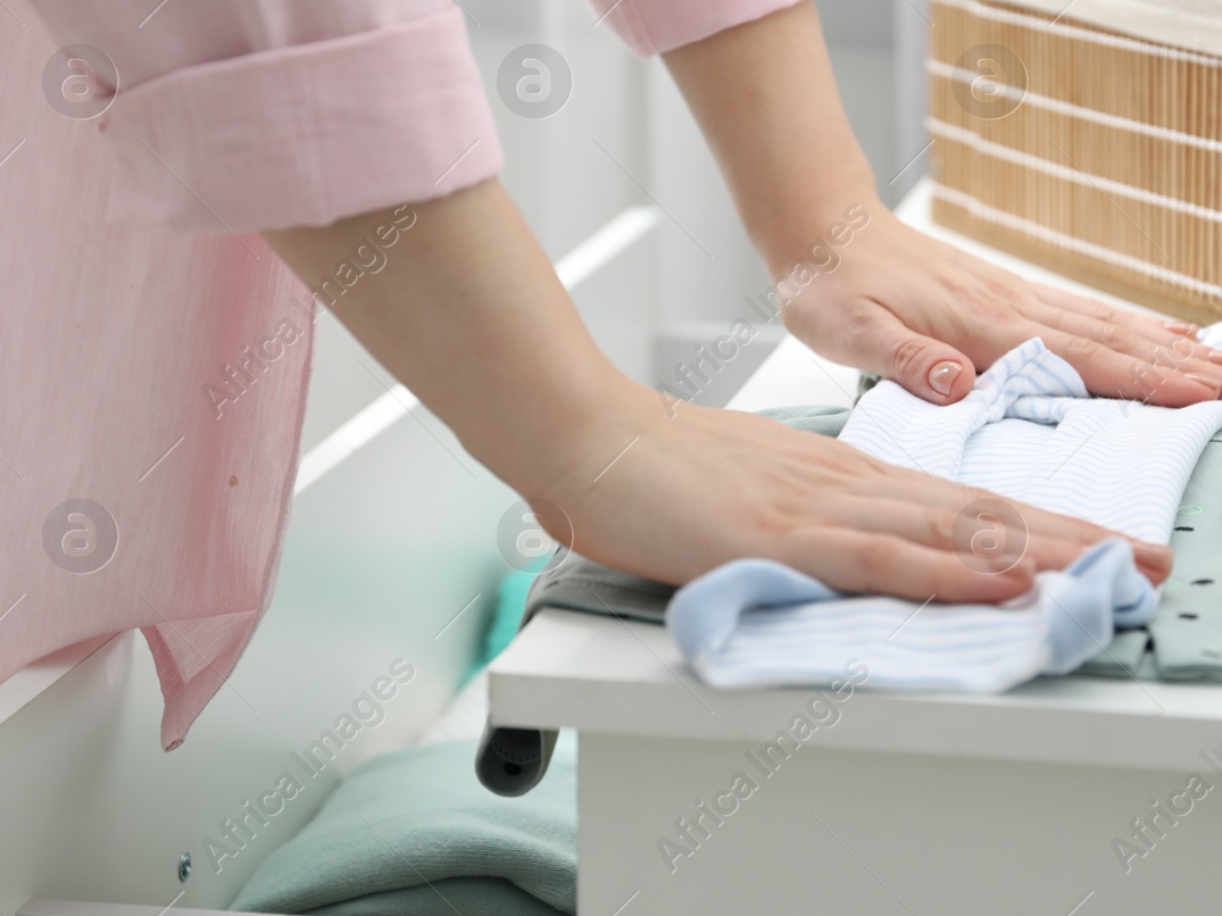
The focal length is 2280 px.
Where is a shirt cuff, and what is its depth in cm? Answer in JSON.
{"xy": [304, 133], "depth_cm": 77.2}
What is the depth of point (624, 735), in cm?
81.7
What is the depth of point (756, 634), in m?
0.796
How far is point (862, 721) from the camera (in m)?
0.783
